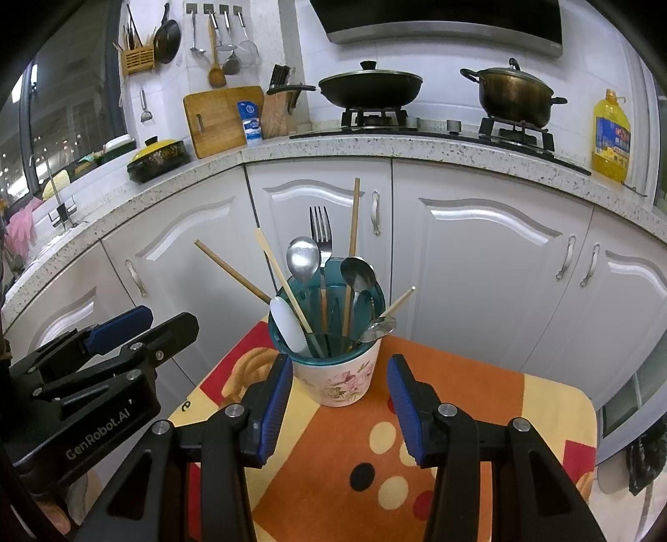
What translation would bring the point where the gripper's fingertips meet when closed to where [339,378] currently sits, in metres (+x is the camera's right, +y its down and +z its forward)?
(0.002, 0.043, 0.111)

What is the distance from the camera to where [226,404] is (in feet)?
1.022

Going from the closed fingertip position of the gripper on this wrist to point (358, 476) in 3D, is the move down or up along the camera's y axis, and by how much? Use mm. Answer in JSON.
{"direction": "down", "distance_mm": 159}

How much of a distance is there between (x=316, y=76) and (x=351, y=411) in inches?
49.85

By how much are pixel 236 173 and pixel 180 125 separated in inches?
18.97

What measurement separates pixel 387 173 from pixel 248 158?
0.396m

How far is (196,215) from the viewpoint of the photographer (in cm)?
58.4

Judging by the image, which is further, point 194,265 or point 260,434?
point 194,265

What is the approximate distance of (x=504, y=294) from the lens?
508 millimetres

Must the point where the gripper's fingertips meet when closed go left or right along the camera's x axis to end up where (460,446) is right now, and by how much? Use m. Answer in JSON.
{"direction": "right", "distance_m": 0.035}

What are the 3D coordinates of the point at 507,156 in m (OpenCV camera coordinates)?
(0.299, -0.244, 0.324)

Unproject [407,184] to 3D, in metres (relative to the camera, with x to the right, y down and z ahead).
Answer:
(0.150, -0.234, 0.488)

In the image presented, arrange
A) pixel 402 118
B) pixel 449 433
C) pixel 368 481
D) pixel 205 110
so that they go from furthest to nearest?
pixel 205 110 > pixel 402 118 > pixel 368 481 > pixel 449 433

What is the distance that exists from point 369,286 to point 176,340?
0.194m

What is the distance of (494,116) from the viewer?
0.471m

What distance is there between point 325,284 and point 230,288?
0.567m

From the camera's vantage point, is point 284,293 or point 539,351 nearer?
point 284,293

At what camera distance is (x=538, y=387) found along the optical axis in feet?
0.868

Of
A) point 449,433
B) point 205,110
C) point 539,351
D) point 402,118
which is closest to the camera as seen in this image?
point 449,433

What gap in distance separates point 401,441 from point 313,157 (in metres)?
0.589

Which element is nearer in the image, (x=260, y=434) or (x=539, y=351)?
(x=260, y=434)

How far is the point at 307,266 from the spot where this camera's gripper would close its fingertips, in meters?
0.172

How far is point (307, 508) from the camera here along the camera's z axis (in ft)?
0.666

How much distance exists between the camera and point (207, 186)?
580 millimetres

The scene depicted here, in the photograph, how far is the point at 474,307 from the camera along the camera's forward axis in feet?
1.886

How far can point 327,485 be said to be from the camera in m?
0.223

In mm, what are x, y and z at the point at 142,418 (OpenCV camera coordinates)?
(-73, 46, 68)
